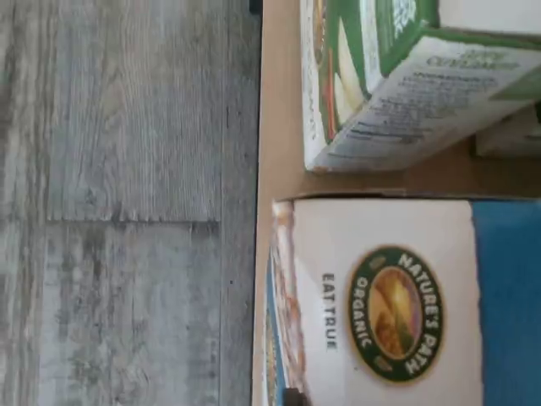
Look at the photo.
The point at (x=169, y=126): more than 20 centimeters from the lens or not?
yes

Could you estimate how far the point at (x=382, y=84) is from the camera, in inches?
approx. 6.4 inches

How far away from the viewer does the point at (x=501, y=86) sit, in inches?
approx. 6.4 inches

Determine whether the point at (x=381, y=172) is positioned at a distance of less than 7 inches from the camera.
no

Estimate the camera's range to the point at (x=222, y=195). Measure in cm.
approx. 40.2 centimeters

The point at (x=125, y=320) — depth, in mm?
approx. 387 millimeters

